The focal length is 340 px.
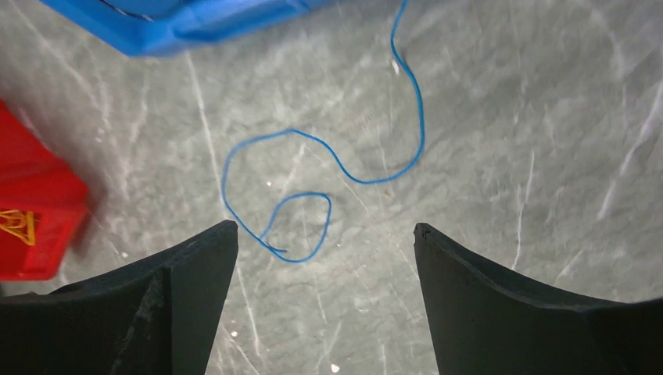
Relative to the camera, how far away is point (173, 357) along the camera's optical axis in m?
0.091

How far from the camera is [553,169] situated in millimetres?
205

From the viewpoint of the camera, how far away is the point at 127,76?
0.281 meters

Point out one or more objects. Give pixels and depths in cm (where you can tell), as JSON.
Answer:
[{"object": "single blue cable", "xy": [361, 182]}, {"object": "grey table", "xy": [508, 117], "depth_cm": 20.4}]

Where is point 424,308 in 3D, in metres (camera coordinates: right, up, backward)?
(0.068, -0.096, -0.262)

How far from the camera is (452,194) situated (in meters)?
0.229

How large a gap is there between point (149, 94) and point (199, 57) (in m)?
0.062

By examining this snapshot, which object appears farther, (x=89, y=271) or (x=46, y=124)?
(x=89, y=271)

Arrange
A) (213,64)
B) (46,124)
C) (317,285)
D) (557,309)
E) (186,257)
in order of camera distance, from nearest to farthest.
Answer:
(557,309) < (186,257) < (213,64) < (317,285) < (46,124)

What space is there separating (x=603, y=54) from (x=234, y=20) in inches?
8.02

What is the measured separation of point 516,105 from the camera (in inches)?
7.91

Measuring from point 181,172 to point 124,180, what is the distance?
0.234 feet

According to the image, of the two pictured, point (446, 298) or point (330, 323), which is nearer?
point (446, 298)

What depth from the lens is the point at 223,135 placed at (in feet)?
0.887

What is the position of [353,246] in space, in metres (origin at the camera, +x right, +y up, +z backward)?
(0.013, -0.047, -0.264)

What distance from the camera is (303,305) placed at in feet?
0.980

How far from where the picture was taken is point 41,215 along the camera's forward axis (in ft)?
0.987
